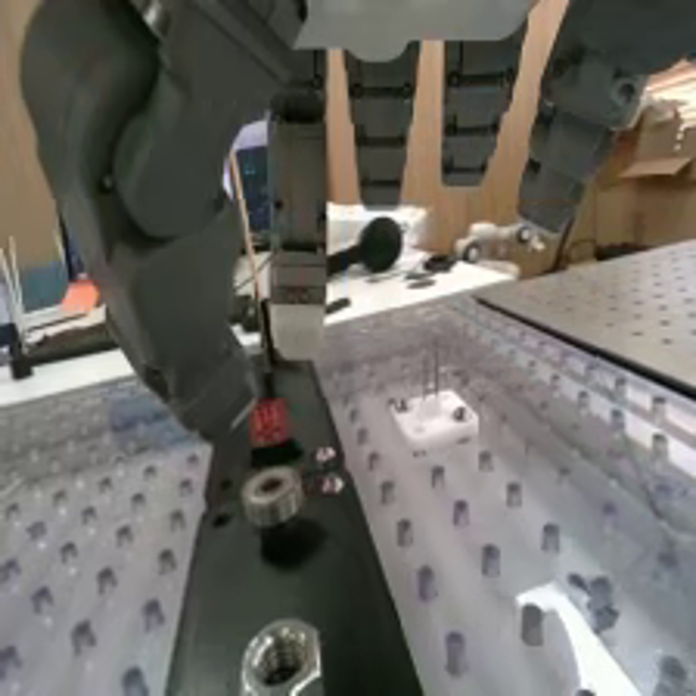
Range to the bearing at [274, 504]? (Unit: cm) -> Roughly 15.7 cm.
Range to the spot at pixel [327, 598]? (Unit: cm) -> Roughly 13.8 cm.
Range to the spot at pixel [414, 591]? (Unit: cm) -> Roughly 14.6 cm.
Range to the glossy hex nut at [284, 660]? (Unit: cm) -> Roughly 10.5 cm.
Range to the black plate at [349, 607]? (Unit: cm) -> Roughly 13.4 cm.
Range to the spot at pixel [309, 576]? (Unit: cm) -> Roughly 14.7 cm.
